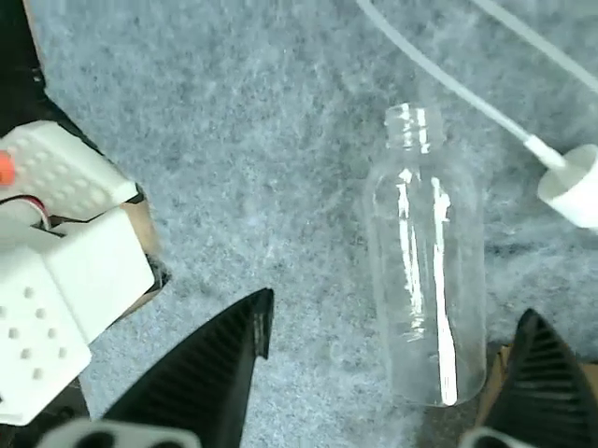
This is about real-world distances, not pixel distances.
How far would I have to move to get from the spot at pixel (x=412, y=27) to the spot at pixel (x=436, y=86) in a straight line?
The distance separating the spot at pixel (x=412, y=27) and the spot at pixel (x=436, y=86) is roughly 2.2 cm.
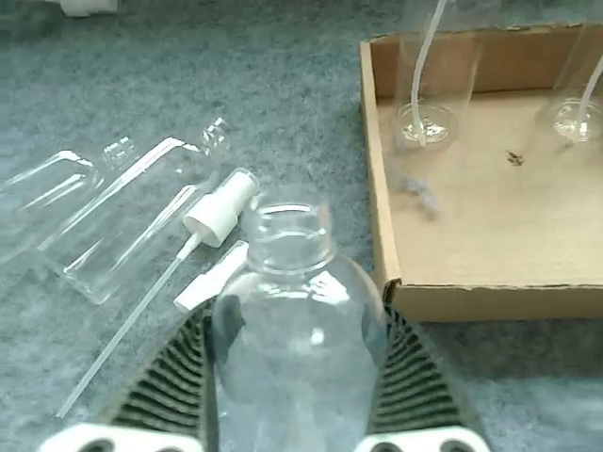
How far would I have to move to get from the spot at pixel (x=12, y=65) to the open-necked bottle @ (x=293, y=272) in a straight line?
The distance separating the spot at pixel (x=12, y=65) and the open-necked bottle @ (x=293, y=272) is roughly 34.3 cm.
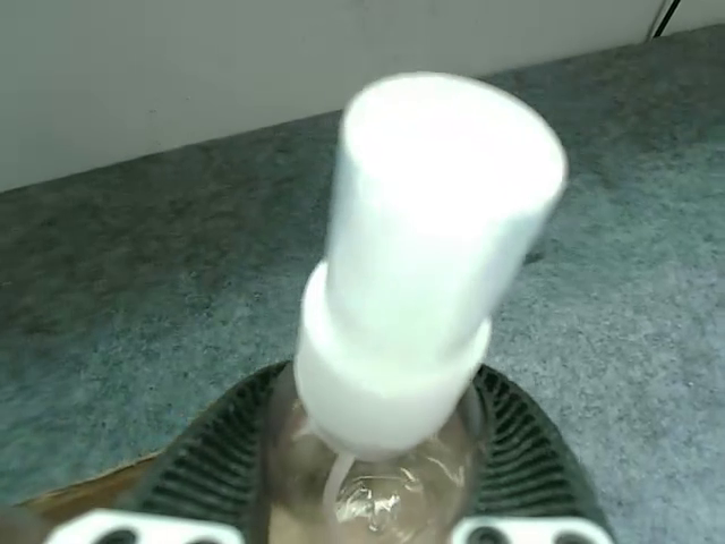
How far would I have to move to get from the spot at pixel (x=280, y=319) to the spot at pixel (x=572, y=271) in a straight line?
The distance separating the spot at pixel (x=280, y=319) and the spot at pixel (x=572, y=271) is roughly 12.4 cm.
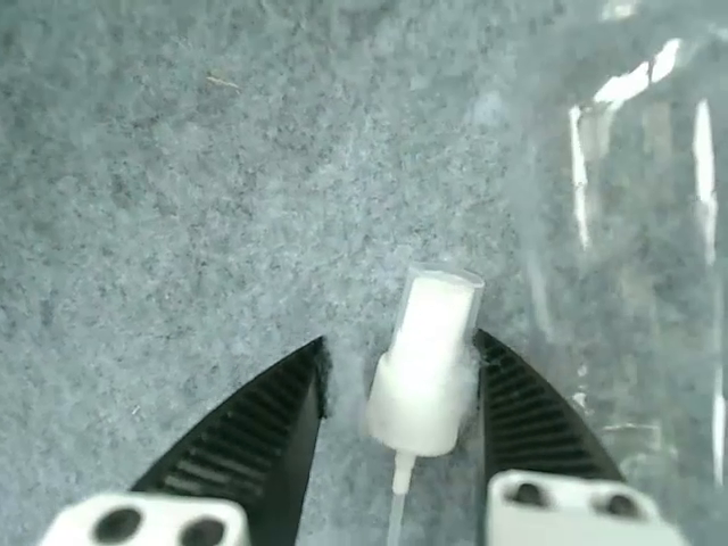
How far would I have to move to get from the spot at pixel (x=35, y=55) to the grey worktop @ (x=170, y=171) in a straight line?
The distance separating the spot at pixel (x=35, y=55) and the grey worktop @ (x=170, y=171) is roughly 4.3 cm.
